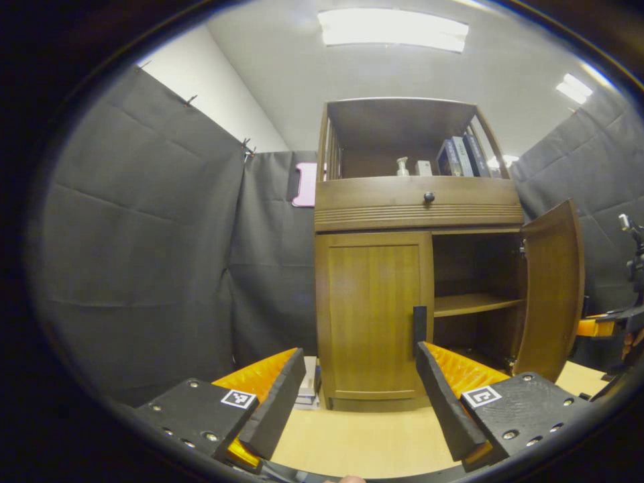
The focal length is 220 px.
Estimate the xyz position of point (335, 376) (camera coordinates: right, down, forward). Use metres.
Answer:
(0.016, 0.378, 0.437)

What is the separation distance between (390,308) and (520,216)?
46.2 cm

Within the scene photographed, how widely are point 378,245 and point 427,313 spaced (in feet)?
0.699

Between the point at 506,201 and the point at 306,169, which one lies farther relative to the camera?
the point at 306,169

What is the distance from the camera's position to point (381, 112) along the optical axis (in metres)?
0.706

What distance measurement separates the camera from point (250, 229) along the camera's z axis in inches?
43.81

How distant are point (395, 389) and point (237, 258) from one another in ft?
3.128

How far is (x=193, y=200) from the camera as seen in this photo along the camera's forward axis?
873 millimetres

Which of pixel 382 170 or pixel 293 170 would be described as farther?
pixel 293 170

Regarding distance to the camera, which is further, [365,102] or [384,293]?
[365,102]

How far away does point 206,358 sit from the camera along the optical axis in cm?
72.2

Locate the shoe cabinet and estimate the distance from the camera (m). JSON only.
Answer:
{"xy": [416, 200], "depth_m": 0.475}

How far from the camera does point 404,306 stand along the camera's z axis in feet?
1.417

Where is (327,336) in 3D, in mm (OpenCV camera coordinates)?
(6, 248, 453)

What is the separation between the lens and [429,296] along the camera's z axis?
1.390 ft

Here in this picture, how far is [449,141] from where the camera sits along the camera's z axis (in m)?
0.658

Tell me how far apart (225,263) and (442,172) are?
3.674 feet

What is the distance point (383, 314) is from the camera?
0.438 m

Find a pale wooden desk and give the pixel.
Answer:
(359, 436)
